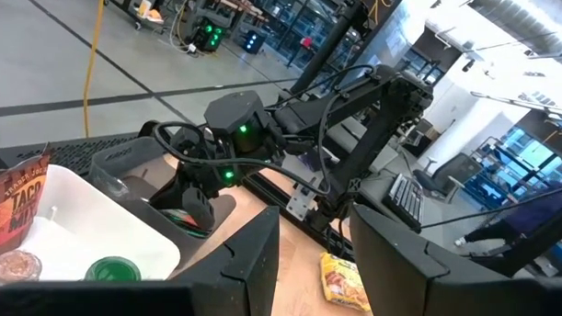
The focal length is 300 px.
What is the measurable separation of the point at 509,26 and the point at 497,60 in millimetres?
798

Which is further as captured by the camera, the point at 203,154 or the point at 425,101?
the point at 425,101

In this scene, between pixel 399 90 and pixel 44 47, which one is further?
pixel 44 47

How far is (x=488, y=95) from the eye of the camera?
4.49 metres

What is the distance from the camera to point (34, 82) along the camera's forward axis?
6.304 feet

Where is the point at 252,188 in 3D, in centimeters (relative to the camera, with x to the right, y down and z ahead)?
(-6.8, 7.4, 71.2)

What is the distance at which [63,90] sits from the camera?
201.8 cm

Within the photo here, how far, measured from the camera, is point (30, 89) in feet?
6.05

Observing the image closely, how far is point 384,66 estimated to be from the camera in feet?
1.62

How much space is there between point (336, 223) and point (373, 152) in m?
0.25

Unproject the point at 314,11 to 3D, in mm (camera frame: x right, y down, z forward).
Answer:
(527, -2326, 4739)

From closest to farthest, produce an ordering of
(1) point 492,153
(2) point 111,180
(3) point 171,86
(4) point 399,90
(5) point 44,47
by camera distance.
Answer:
(2) point 111,180 → (4) point 399,90 → (5) point 44,47 → (3) point 171,86 → (1) point 492,153

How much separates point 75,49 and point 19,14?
484mm

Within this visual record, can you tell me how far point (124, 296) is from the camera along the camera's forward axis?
0.04 metres

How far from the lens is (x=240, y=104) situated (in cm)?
39.3

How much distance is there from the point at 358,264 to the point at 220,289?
0.215 feet

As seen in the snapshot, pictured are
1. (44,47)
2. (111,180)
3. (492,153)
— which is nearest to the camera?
(111,180)

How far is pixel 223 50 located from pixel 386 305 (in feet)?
18.27

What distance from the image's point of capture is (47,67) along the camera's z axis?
2.12m

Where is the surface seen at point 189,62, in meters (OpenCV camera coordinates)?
(-1.203, -1.270, 3.966)

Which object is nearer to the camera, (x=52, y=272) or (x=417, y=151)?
(x=52, y=272)

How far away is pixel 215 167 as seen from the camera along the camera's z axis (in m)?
0.43

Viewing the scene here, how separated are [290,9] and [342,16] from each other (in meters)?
4.24
